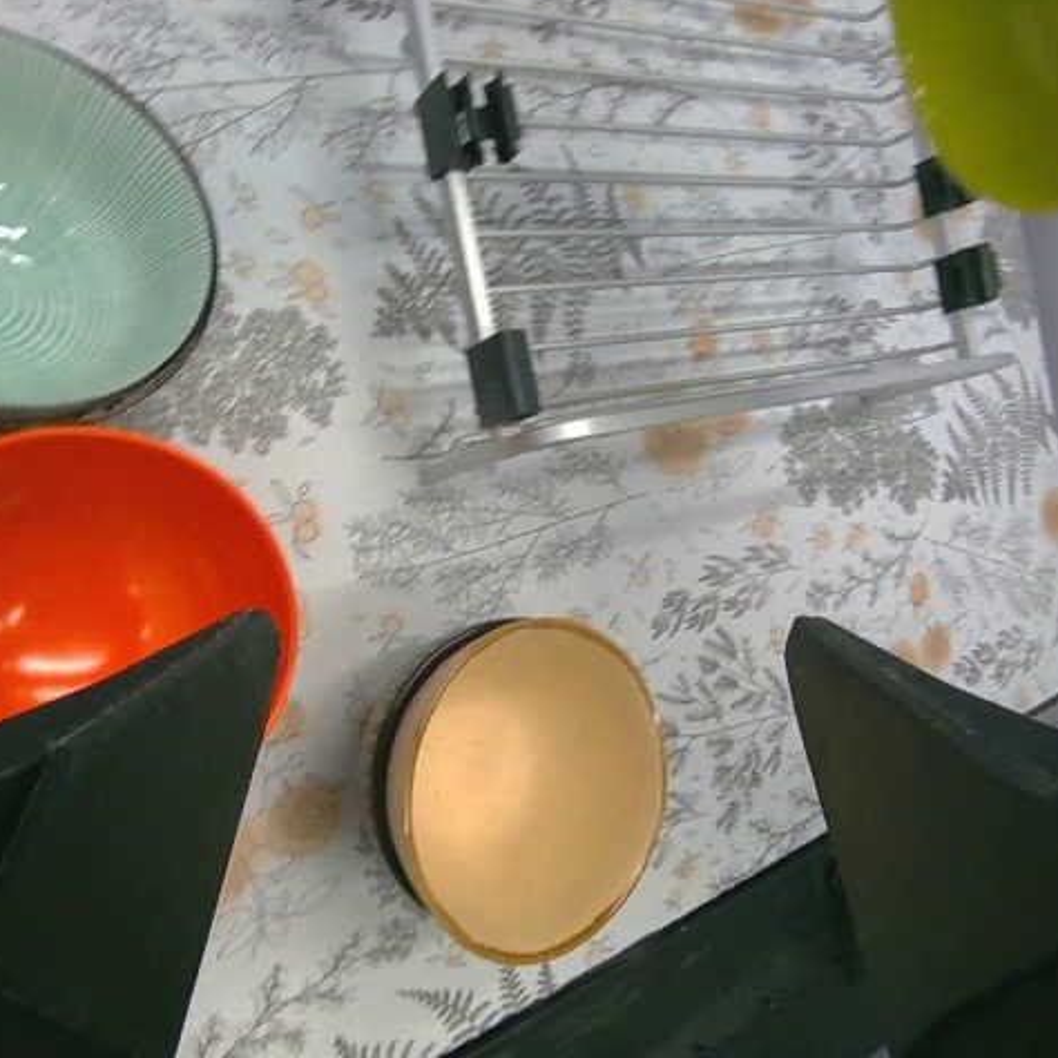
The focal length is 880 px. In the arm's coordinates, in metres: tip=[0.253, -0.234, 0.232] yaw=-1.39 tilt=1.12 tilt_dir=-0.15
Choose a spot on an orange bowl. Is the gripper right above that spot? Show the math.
Orange bowl: pixel (52, 554)
Spot straight below the gripper: (219, 643)
Offset right in the picture ~ -0.061 m
Offset up in the picture ~ 0.024 m
Picture right, in the arm's axes = (cos(yaw), sin(yaw)) = (cos(-1.39), sin(-1.39)) = (0.180, -0.984)
Picture up, in the arm's axes = (-sin(yaw), cos(yaw)) = (0.984, 0.180)
Move = offset right * picture right + offset up * picture up = -0.061 * (0.180, -0.984) + 0.024 * (0.984, 0.180) = (0.013, 0.064) m
New position = tip + move = (0.253, -0.234) + (0.013, 0.064) = (0.266, -0.170) m
Distance to move = sqrt(0.013**2 + 0.064**2) = 0.065 m
Lined up (within 0.02 m)? 0.065 >= 0.02, so no
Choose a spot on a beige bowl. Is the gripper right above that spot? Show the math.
Beige bowl: pixel (527, 746)
Spot straight below the gripper: (219, 643)
Offset right in the picture ~ 0.115 m
Offset up in the picture ~ -0.041 m
Picture right, in the arm's axes = (cos(yaw), sin(yaw)) = (cos(-1.39), sin(-1.39)) = (0.180, -0.984)
Picture up, in the arm's axes = (-sin(yaw), cos(yaw)) = (0.984, 0.180)
Move = offset right * picture right + offset up * picture up = 0.115 * (0.180, -0.984) + (-0.041) * (0.984, 0.180) = (-0.020, -0.121) m
New position = tip + move = (0.253, -0.234) + (-0.020, -0.121) = (0.233, -0.355) m
Distance to move = sqrt((-0.020)**2 + (-0.121)**2) = 0.123 m
Lined up (within 0.02 m)? 0.123 >= 0.02, so no
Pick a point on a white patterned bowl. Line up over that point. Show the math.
White patterned bowl: pixel (27, 231)
Spot straight below the gripper: (219, 643)
Offset right in the picture ~ -0.074 m
Offset up in the picture ~ 0.125 m
Picture right, in the arm's axes = (cos(yaw), sin(yaw)) = (cos(-1.39), sin(-1.39)) = (0.180, -0.984)
Picture up, in the arm's axes = (-sin(yaw), cos(yaw)) = (0.984, 0.180)
Move = offset right * picture right + offset up * picture up = -0.074 * (0.180, -0.984) + 0.125 * (0.984, 0.180) = (0.110, 0.095) m
New position = tip + move = (0.253, -0.234) + (0.110, 0.095) = (0.363, -0.139) m
Distance to move = sqrt(0.110**2 + 0.095**2) = 0.145 m
Lined up before the move (within 0.02 m)? 0.145 >= 0.02, so no
